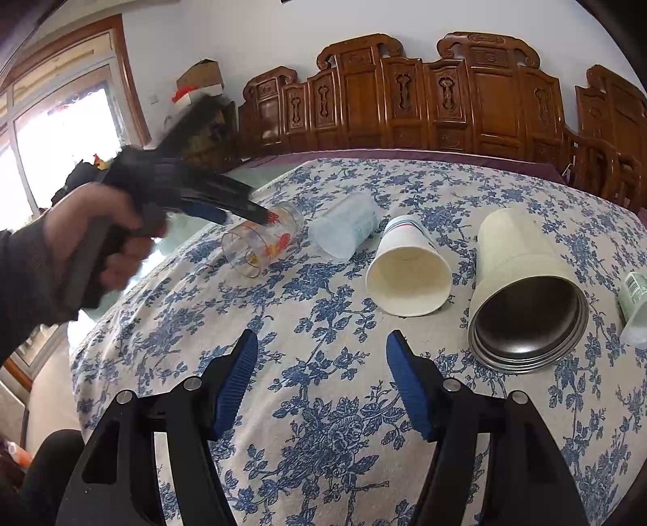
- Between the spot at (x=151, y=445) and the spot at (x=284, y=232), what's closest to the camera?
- The spot at (x=151, y=445)
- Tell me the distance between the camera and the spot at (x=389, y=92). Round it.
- About 99 centimeters
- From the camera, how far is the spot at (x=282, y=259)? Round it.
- About 32 centimeters
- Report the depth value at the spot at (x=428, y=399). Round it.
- About 7 centimeters
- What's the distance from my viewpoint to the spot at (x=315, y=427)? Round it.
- About 15 centimeters
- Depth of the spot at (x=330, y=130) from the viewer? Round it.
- About 128 centimeters
